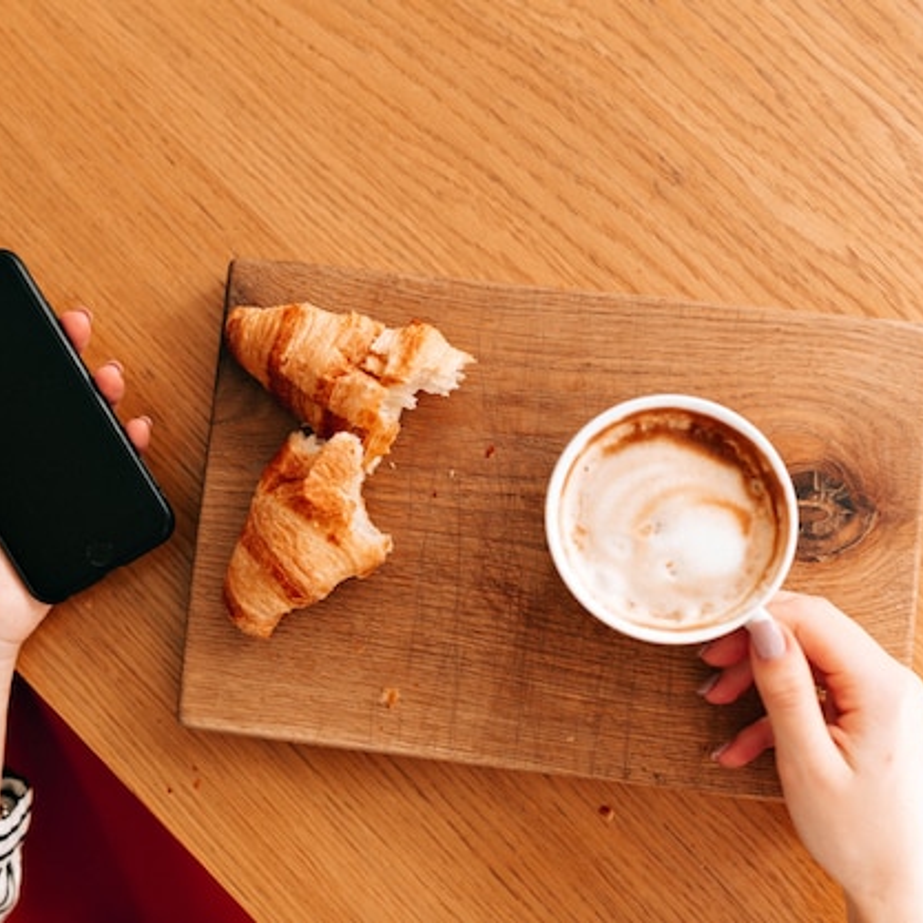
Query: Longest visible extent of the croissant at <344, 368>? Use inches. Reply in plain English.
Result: Somewhere around 3.6 inches.
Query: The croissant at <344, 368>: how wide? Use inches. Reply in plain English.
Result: It's about 2.0 inches across.
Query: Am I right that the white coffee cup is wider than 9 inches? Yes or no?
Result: No
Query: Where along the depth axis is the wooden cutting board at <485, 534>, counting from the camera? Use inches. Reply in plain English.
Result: It's roughly 30.2 inches from the lens.
